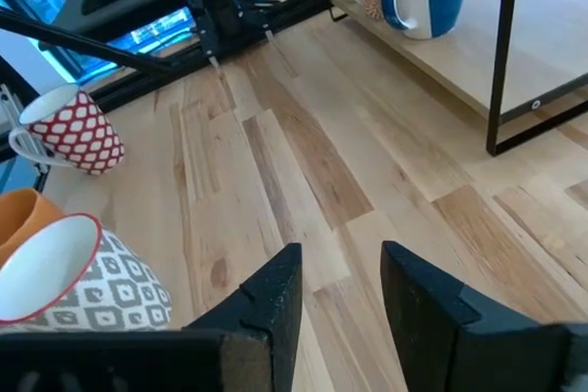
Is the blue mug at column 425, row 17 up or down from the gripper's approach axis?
Up
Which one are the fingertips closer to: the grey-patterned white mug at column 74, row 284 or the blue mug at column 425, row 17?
The grey-patterned white mug
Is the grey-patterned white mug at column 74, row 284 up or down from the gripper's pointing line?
Down
